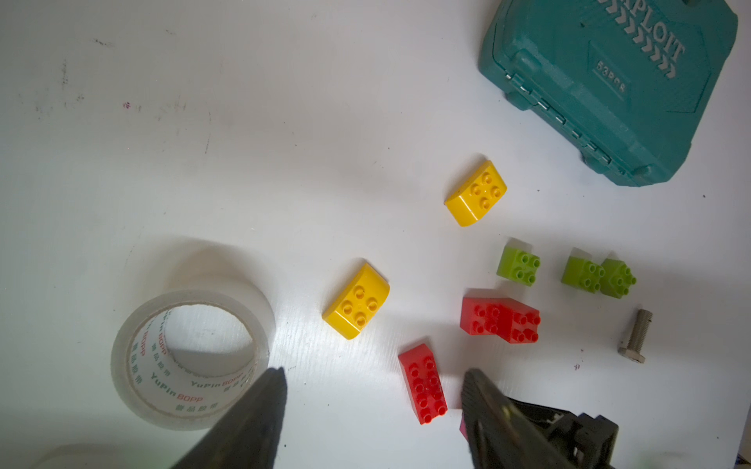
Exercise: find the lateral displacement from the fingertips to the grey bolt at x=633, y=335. About 339mm to the right.
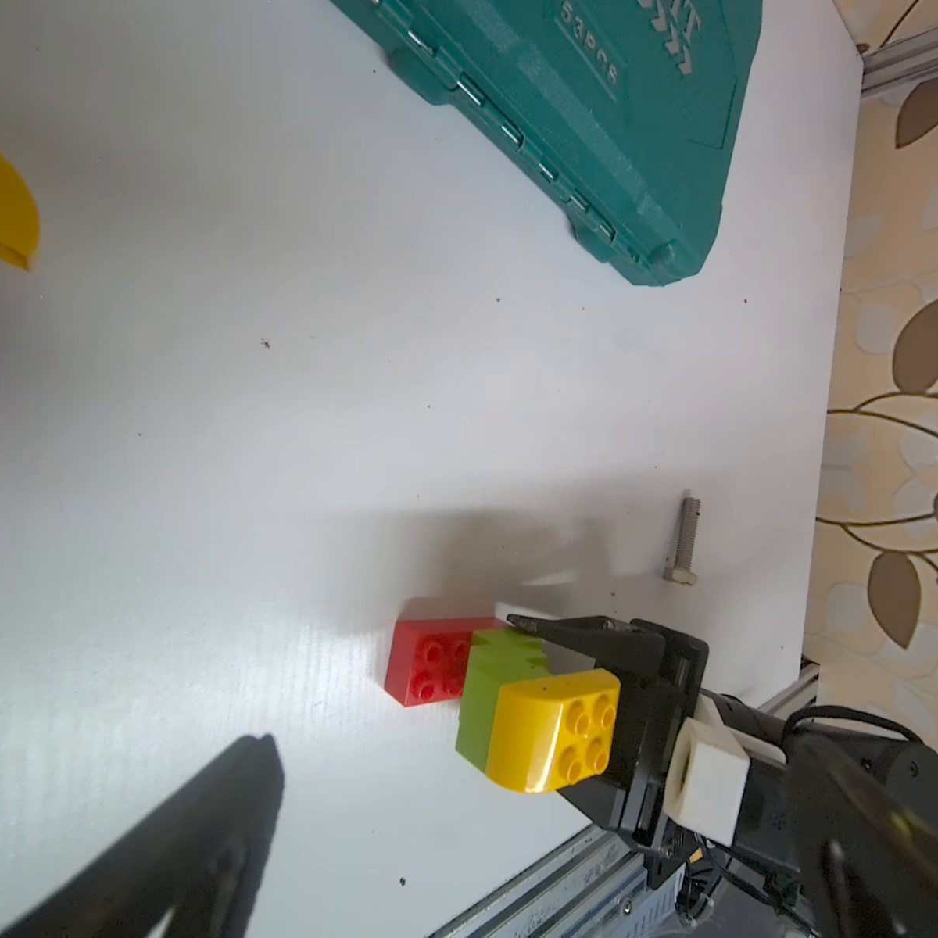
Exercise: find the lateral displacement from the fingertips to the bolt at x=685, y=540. About 118mm to the right.
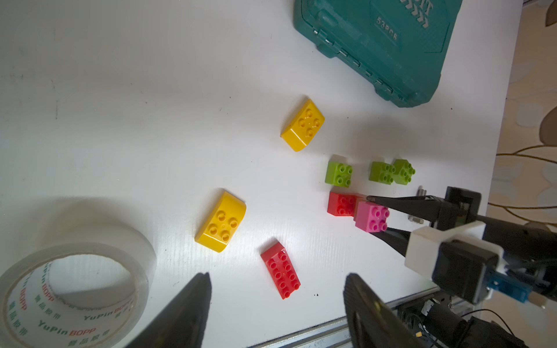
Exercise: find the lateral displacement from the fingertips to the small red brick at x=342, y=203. About 94mm to the right.
